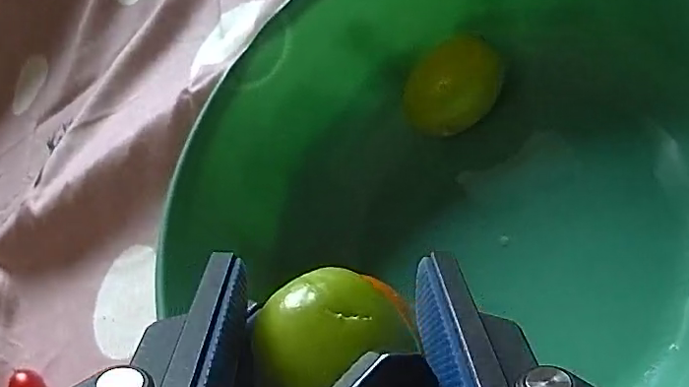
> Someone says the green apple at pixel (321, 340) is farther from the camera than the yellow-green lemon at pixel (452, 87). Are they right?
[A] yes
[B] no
B
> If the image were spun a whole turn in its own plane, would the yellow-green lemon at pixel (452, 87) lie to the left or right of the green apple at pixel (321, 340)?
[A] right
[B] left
A
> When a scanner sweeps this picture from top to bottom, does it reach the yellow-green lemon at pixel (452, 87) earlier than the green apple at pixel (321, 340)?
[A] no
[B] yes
B
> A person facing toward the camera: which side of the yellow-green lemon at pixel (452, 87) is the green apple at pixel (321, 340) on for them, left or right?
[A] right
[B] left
A
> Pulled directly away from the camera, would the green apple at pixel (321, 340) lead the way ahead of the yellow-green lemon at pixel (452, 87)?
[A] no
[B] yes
A
